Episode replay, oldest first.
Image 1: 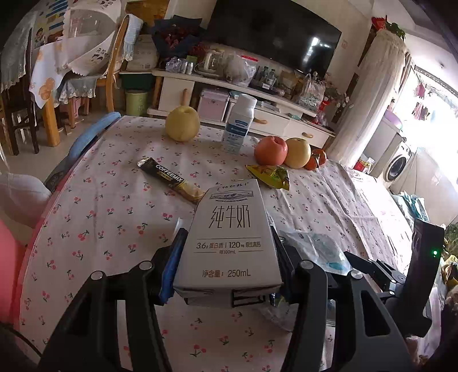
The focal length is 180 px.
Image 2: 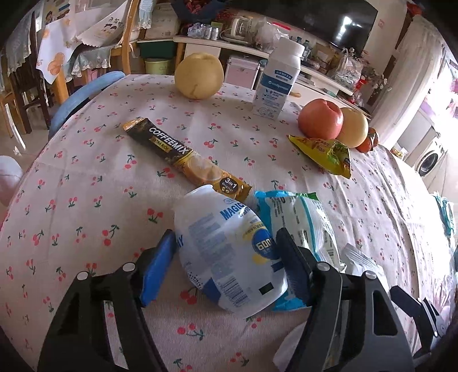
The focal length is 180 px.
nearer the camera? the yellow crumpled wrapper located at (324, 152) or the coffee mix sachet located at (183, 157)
the coffee mix sachet
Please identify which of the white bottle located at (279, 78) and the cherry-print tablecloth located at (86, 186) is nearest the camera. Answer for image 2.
the cherry-print tablecloth
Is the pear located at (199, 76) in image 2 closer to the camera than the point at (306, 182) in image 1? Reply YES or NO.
YES
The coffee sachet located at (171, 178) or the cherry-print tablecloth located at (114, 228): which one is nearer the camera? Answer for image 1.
the cherry-print tablecloth
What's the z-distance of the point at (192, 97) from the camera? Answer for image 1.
~49.8 inches
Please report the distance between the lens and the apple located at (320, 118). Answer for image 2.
~8.8 inches
